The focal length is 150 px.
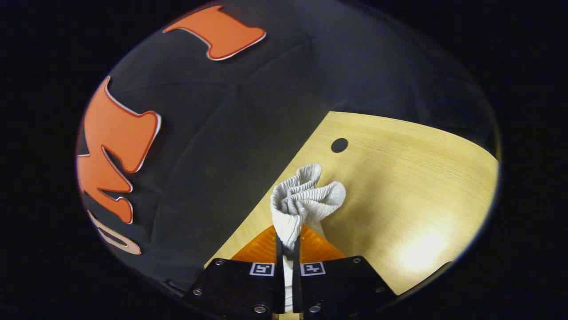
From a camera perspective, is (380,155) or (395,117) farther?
(395,117)

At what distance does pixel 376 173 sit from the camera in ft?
0.746

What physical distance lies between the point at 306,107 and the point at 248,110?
0.183 m

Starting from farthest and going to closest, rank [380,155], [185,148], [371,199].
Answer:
[185,148], [380,155], [371,199]

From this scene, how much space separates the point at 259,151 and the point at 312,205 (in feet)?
0.941

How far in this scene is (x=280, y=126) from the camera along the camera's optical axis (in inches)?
15.34

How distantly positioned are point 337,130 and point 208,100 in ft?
1.156

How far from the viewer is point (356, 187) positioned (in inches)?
9.47

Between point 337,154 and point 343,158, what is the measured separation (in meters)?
0.023

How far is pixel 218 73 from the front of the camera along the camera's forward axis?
0.255m

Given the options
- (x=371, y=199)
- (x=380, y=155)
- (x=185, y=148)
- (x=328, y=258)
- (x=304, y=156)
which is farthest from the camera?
(x=304, y=156)

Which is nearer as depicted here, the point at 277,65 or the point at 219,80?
the point at 219,80

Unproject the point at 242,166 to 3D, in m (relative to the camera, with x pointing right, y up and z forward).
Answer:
(-0.115, -0.009, 0.370)

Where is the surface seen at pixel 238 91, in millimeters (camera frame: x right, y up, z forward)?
(-116, 206, 300)

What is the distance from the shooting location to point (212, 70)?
245 mm

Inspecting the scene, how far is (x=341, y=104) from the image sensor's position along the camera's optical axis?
0.446m

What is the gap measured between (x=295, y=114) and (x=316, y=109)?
86 mm

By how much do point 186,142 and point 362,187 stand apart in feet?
1.303

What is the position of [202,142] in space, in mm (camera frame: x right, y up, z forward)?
(-200, 57, 298)

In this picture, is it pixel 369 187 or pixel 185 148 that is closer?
pixel 369 187

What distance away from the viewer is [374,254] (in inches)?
5.59

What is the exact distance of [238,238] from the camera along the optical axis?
0.363 metres

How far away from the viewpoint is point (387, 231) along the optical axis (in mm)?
152
